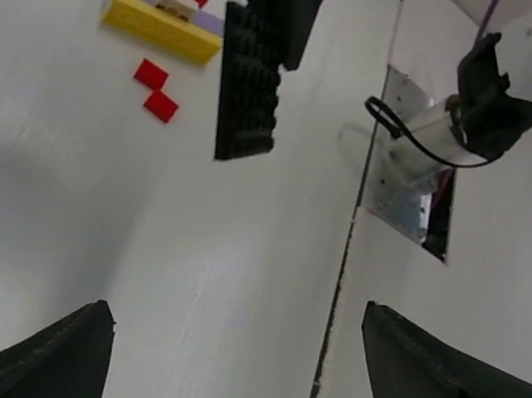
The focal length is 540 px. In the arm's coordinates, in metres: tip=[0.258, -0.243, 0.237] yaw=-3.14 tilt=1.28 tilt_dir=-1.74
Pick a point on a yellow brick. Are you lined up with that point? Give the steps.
Yellow brick: at (127, 12)
Spot straight below the gripper: (61, 394)
Error right in the image ≈ 0.008 m
Error up in the image ≈ 0.290 m
Image right, in the arm's axes = (cos(yaw), sin(yaw)) = (cos(-3.14), sin(-3.14)) = (-1.000, -0.002)
Image up, in the arm's axes = (-sin(yaw), cos(yaw)) = (0.002, -1.000)
Move = error right · image right + error up · image up = 0.008 · (-1.000, -0.002) + 0.290 · (0.002, -1.000) = (-0.007, -0.290) m
Goal = tip + move = (0.258, -0.243) + (-0.007, -0.290) = (0.251, -0.533) m
Distance to move = √((-0.007)² + (-0.290)²) = 0.290 m
Lined up (within 0.02 m)? 0.290 ≥ 0.02, so no
